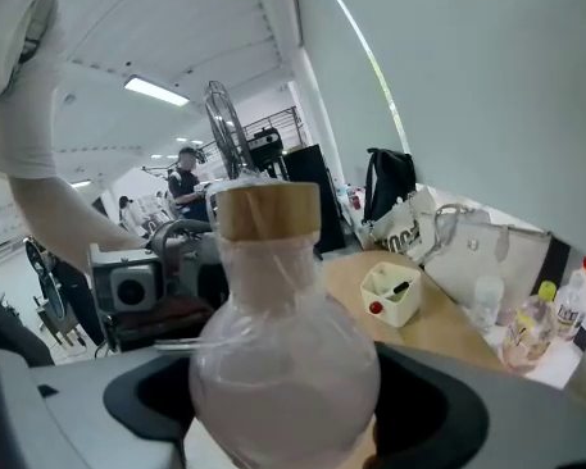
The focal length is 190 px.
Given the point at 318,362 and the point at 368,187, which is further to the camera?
the point at 368,187

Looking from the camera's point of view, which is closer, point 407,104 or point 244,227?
point 244,227

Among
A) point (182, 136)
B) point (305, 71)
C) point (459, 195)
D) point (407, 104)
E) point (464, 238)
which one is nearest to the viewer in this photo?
point (464, 238)

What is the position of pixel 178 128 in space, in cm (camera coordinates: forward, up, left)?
(402.0, 257.1, 269.7)

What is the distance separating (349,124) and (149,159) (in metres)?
5.205

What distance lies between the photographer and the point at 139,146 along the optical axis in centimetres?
376.8

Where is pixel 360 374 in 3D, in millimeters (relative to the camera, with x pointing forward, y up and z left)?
(68, -59, -29)

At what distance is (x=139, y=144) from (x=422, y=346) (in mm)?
5628

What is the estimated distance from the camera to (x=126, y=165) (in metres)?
4.022

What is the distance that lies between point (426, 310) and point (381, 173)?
829mm

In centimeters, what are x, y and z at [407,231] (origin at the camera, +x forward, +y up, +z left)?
(76.5, 2.0, -48.5)

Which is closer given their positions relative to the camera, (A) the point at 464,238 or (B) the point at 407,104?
(A) the point at 464,238

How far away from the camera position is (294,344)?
0.227ft

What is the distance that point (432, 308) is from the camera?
43.3 cm

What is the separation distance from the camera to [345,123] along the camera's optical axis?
6.235 feet

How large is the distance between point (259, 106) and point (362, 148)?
3.755 m

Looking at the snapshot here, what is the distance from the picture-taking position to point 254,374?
6.3 centimetres

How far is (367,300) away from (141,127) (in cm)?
481.5

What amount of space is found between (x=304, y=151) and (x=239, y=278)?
191.6 centimetres

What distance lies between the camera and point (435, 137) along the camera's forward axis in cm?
65.3

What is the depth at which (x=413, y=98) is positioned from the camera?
0.680 metres

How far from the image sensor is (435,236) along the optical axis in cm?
51.6

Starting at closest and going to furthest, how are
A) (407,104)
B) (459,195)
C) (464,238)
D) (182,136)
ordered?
(464,238) → (459,195) → (407,104) → (182,136)
